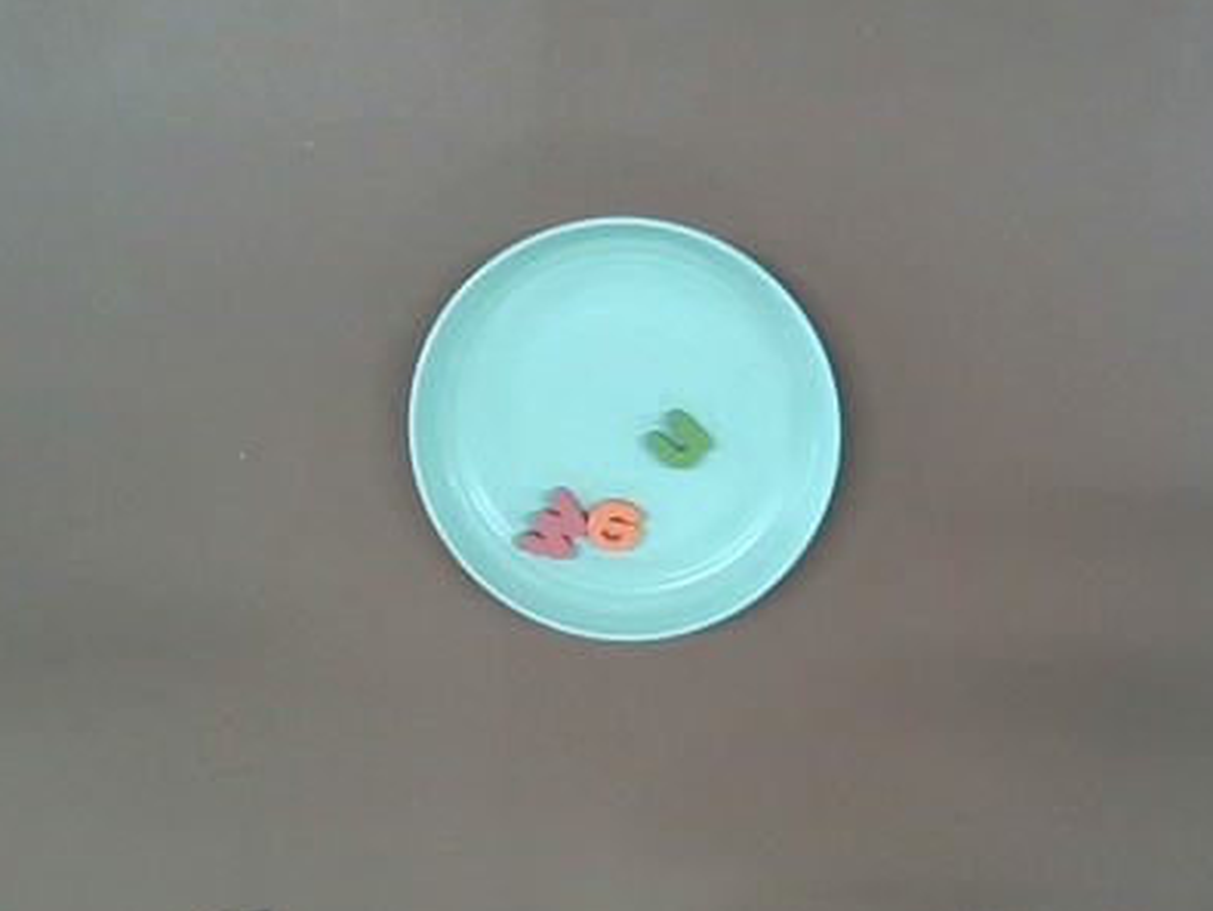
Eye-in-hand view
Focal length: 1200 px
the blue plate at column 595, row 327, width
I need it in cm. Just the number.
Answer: 19.7
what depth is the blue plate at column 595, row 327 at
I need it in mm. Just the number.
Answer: 552
